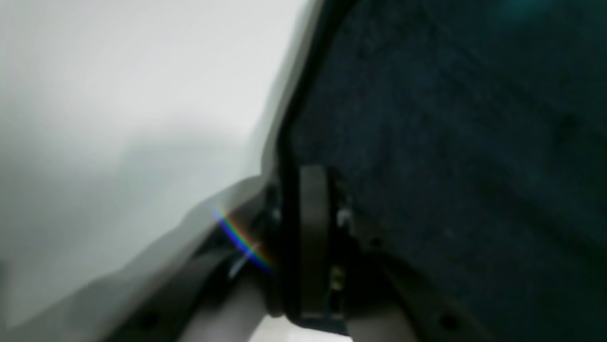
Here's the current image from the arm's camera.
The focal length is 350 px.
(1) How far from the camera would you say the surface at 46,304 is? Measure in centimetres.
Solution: around 10.4 cm
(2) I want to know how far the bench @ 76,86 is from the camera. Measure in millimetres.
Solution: around 114 mm
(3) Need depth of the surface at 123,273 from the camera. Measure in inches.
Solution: around 4.4 in
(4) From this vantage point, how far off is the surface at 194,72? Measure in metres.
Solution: around 0.126 m
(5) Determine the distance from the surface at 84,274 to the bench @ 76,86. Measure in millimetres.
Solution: around 60 mm
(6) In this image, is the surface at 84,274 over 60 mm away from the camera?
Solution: yes
